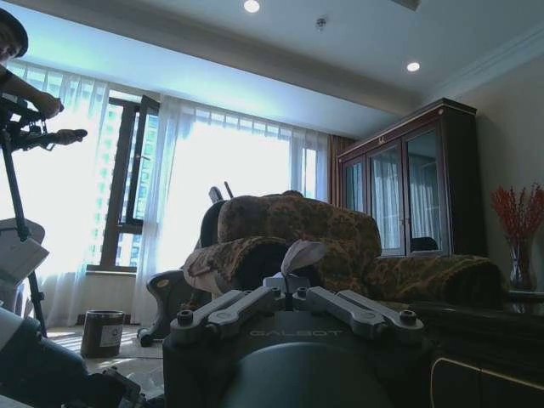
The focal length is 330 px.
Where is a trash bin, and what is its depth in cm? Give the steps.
Location: (103, 331)
Endpoints: (84, 331), (121, 337)
Apparent size = √((121 - 84)² + (337 - 331)²) = 37 px
True size ≈ 20.5 cm
Depth = focal length · true size / apparent size = 330 · 20.5 / 37 = 182.8 cm
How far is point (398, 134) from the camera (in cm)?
321.2
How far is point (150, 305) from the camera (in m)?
3.150
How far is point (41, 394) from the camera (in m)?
0.280
